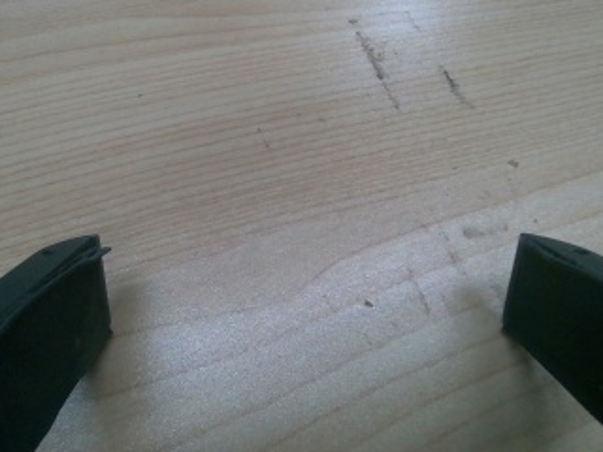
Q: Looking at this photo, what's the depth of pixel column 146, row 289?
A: Approximately 11.0cm.
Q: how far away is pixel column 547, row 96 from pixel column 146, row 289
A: They're about 15.3cm apart.
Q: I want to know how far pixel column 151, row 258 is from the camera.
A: Approximately 11.4cm.
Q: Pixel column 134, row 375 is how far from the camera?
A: It's roughly 9.9cm from the lens.
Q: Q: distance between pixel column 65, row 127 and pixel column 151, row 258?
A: About 5.8cm.
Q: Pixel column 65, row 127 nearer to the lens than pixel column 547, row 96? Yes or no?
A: yes
